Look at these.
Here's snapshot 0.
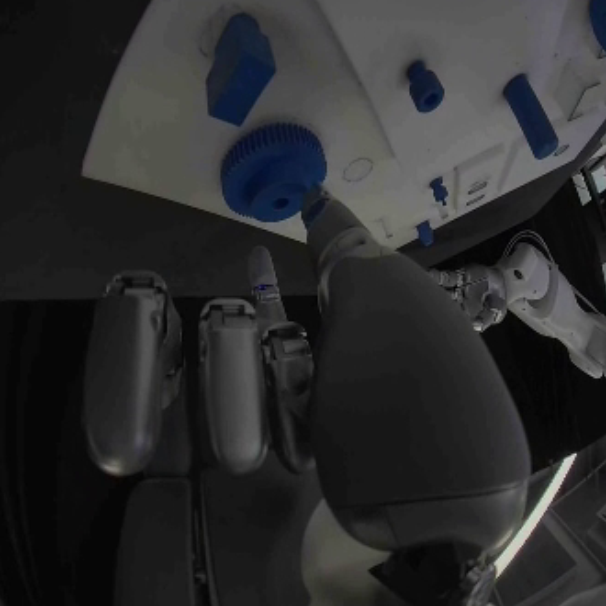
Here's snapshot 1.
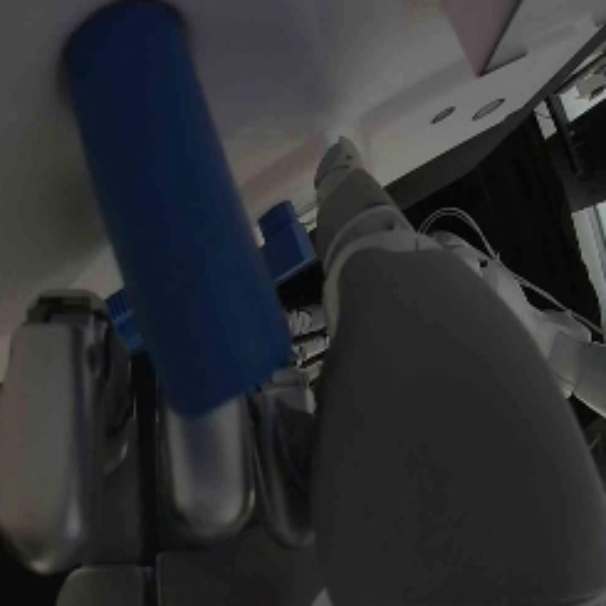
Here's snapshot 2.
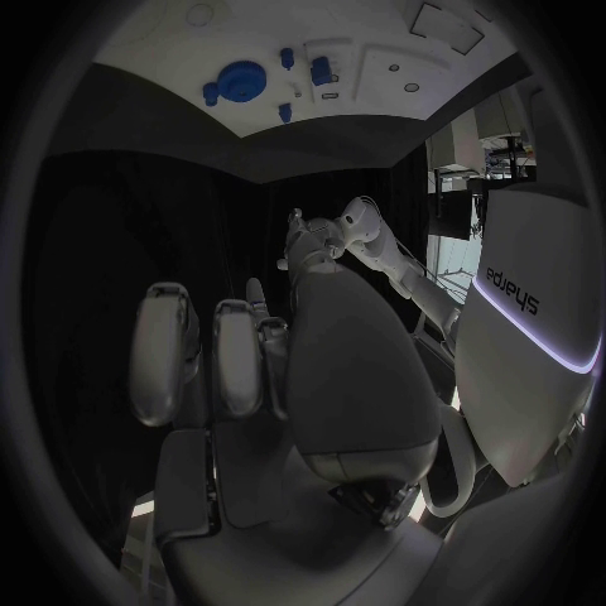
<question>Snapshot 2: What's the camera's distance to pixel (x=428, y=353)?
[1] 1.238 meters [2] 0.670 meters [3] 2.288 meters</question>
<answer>[3] 2.288 meters</answer>
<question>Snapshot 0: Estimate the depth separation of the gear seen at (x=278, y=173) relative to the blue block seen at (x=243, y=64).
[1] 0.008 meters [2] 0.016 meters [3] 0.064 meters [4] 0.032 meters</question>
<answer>[3] 0.064 meters</answer>
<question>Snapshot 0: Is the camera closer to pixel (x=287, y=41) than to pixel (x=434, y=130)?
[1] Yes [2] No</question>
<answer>[1] Yes</answer>
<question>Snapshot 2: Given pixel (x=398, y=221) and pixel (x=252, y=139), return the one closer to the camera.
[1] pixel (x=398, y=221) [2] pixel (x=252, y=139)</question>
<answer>[2] pixel (x=252, y=139)</answer>
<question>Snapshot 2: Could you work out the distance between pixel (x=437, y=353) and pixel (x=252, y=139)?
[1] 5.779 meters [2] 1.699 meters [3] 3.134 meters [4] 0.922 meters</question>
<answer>[3] 3.134 meters</answer>
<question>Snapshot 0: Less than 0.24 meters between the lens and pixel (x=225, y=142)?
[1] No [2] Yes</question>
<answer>[2] Yes</answer>
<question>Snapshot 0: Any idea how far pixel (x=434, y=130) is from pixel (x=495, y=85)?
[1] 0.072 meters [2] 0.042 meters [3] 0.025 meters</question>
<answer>[2] 0.042 meters</answer>
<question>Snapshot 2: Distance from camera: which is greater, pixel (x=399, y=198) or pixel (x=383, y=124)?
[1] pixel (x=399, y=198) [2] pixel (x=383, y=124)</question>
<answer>[1] pixel (x=399, y=198)</answer>
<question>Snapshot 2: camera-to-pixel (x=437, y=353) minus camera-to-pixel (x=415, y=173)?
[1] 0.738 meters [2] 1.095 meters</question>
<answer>[2] 1.095 meters</answer>
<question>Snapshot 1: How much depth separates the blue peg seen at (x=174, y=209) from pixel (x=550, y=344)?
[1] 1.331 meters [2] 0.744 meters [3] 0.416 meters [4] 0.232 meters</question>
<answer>[3] 0.416 meters</answer>
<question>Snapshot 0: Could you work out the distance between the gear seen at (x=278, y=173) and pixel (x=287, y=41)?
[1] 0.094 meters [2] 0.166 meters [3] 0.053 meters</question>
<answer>[3] 0.053 meters</answer>
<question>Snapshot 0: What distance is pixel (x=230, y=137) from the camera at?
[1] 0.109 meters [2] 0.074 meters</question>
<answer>[1] 0.109 meters</answer>
